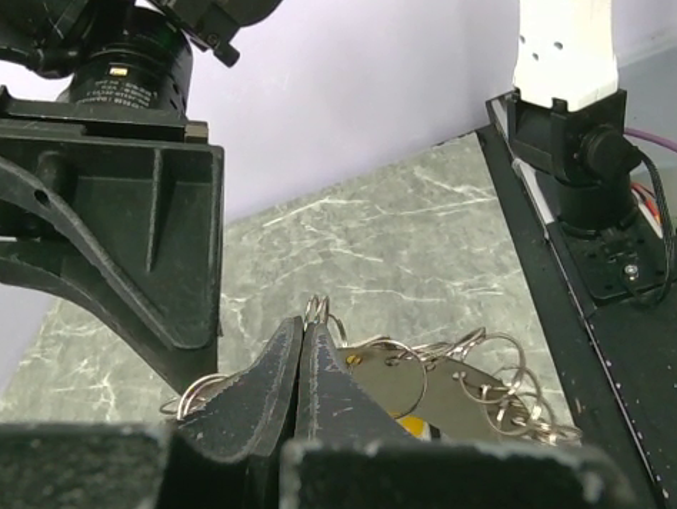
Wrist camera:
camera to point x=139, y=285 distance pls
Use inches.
Approximately 7.4 in.

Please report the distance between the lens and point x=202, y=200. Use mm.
Approximately 210 mm.

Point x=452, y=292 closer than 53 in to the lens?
Yes.

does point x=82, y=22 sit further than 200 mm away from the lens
Yes.

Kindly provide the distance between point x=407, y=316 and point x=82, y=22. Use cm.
Approximately 38.8 cm.

